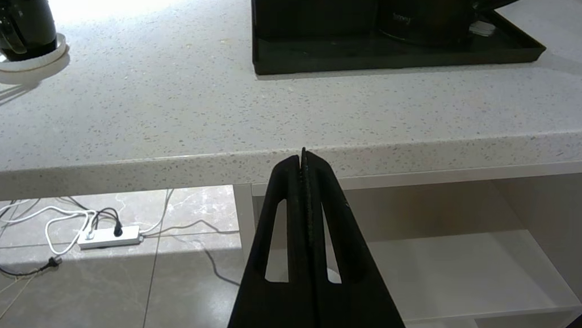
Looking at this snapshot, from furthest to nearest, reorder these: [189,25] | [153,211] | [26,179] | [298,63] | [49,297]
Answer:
1. [153,211]
2. [49,297]
3. [189,25]
4. [298,63]
5. [26,179]

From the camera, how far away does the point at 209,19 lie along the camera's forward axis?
52.8 cm

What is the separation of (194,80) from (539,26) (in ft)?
1.467

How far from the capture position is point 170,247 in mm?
1215

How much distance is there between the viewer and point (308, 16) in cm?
48.2

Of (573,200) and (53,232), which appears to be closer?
(573,200)

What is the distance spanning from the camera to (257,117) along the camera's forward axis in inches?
14.13

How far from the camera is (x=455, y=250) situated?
0.647 metres

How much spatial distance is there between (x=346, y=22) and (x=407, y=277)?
0.417 metres

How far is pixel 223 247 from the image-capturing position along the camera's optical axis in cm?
121.8

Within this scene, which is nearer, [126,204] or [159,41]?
[159,41]

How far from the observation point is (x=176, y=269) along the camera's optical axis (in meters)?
1.157

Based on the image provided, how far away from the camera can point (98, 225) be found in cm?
127.5

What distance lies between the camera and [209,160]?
1.061ft

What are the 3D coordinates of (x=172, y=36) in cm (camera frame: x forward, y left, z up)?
(49.0, 16.0, 17.2)

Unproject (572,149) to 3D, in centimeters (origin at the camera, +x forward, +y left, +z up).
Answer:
(35.7, -26.4, 1.3)

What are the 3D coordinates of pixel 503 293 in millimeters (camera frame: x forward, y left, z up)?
(601, -344, -211)

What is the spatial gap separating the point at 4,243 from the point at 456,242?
143.9 cm

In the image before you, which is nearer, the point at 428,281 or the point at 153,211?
the point at 428,281

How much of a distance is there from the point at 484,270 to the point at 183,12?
0.639m

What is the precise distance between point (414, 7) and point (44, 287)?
1291 millimetres

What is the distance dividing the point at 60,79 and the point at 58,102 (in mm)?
52

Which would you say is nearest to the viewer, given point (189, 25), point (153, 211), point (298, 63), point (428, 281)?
point (298, 63)
